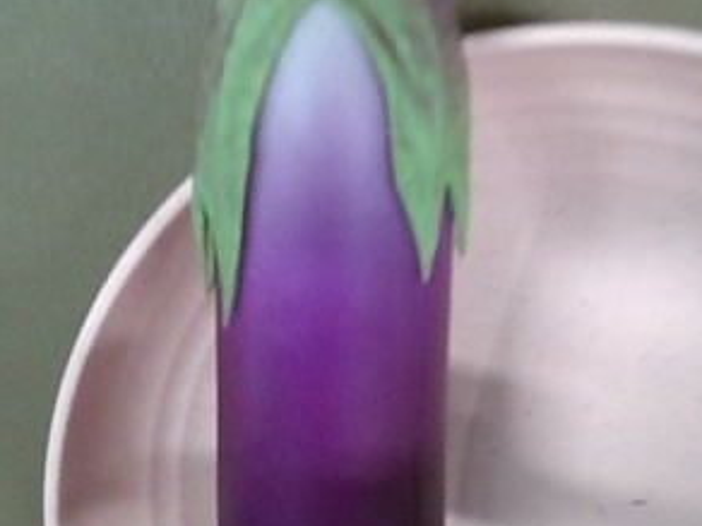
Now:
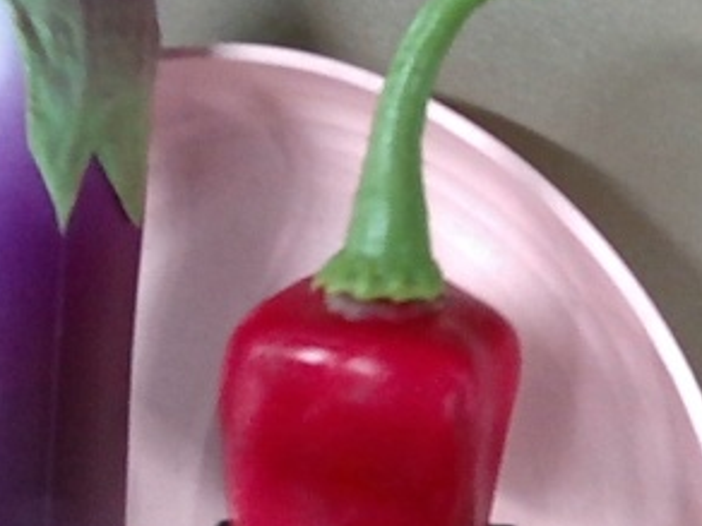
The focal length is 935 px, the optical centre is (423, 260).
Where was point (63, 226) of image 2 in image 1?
[427, 275]
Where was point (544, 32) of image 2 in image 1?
out of view
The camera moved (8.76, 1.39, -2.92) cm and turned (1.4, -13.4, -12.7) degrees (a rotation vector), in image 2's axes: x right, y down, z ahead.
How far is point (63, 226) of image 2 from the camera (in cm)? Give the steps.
Match in image 1: (427, 275)
Lens distortion: small
With the camera's turn undone = (427, 275) rotated by (-1.4, 13.4, 12.7) degrees = (642, 324)
Parallax in x = 642 - 63 = 579 px
Pixels from centre = 642 - 423 = 219 px
Depth = (focal length · move right - pixels from centre · move ahead) / parallax = (935 · 8.76 - 219 · (-2.92)) / 579 = (8190.6 - (-639.48)) / 579 = 8830.08 / 579 = 15.3 cm
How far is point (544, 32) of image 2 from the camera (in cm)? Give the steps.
Match in image 1: out of view, so can't triangulate
Depth by eye ≈ 17.4 cm
